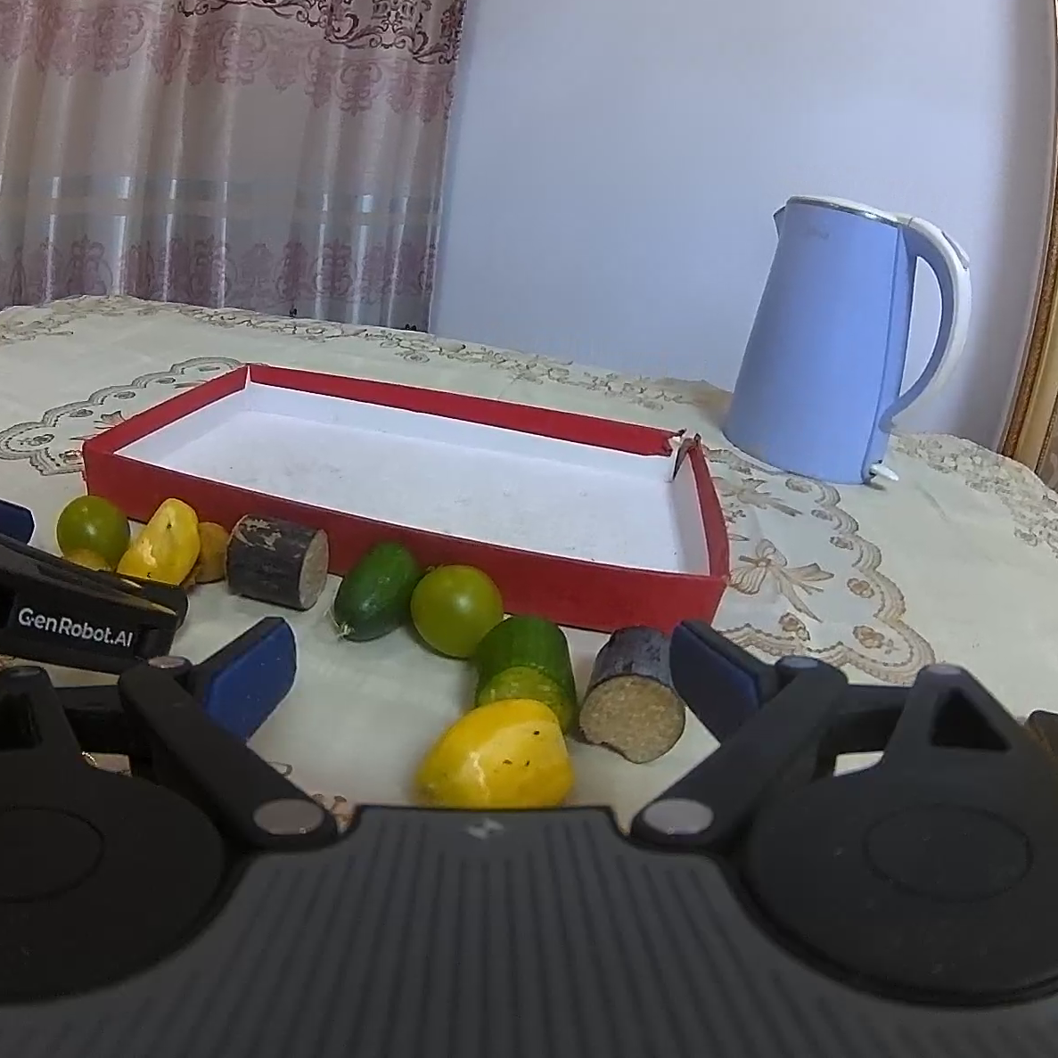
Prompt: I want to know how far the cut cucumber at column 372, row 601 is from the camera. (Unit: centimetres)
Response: 24.5 centimetres

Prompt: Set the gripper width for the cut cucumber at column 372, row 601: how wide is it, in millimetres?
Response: 27 millimetres

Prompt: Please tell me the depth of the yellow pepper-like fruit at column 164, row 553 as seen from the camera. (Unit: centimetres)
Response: 23.4 centimetres

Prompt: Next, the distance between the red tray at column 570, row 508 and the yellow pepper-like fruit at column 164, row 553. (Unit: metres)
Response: 0.228 metres

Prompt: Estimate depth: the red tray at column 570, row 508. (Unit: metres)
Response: 0.382 metres

